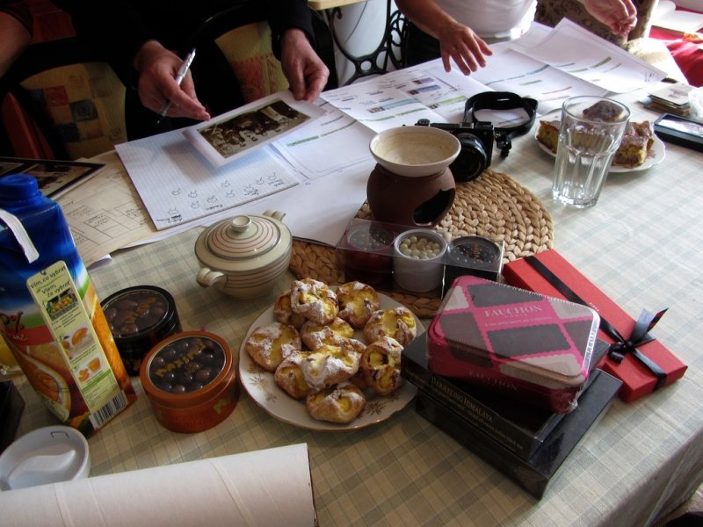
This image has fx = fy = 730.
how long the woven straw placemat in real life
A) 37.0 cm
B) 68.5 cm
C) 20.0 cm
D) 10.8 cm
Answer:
A
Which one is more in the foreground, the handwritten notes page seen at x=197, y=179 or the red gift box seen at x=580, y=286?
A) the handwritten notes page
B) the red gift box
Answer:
B
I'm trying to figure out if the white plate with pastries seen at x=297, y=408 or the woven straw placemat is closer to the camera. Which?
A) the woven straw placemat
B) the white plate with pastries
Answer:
B
